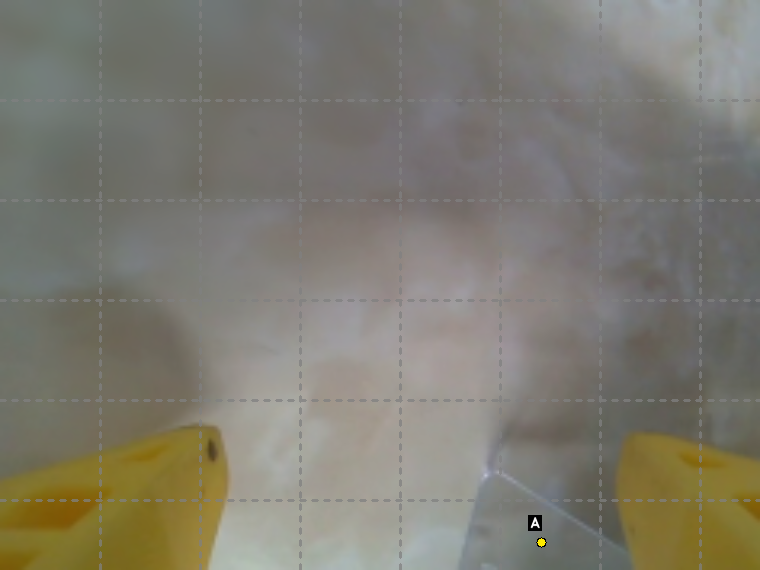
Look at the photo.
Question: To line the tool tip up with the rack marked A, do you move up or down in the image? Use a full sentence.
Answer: Going by the hand-eye camera, the hand must shift toward the rack marked A down.

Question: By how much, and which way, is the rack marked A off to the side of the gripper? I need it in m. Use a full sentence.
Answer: The left/right displacement of the rack marked A relative to the tool tip is 0.033 m to the right.

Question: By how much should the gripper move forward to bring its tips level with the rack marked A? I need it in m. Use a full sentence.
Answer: The approach-axis offset between the TCP and the rack marked A is 0.034 m.

